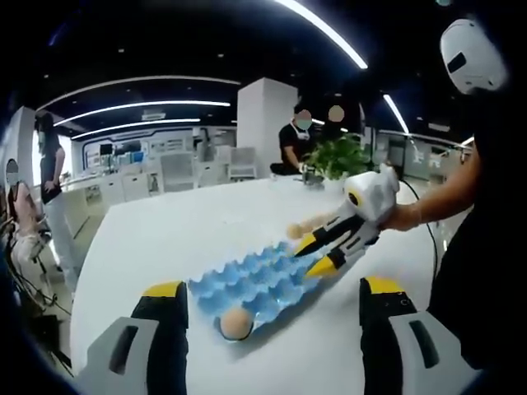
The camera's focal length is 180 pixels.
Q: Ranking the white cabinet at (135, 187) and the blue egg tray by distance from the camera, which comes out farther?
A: the white cabinet
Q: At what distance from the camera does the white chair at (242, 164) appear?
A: 312 cm
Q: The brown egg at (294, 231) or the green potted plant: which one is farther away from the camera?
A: the green potted plant
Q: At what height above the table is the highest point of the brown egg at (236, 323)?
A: 5 cm
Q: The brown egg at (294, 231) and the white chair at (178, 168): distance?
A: 188 cm
